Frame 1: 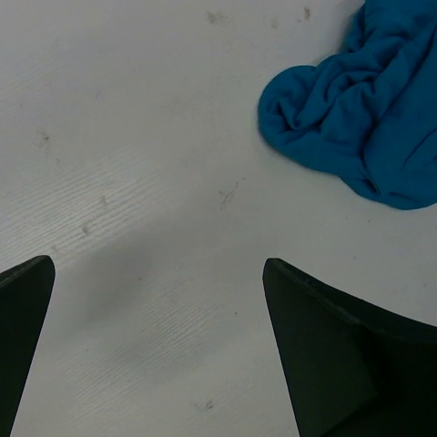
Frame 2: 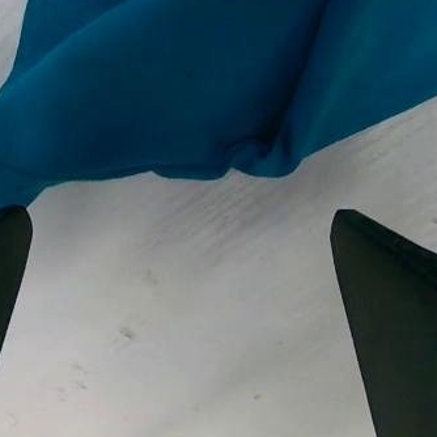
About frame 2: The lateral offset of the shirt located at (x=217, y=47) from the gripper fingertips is 10 mm to the right.
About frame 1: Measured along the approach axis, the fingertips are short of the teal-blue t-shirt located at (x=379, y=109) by 190 mm.
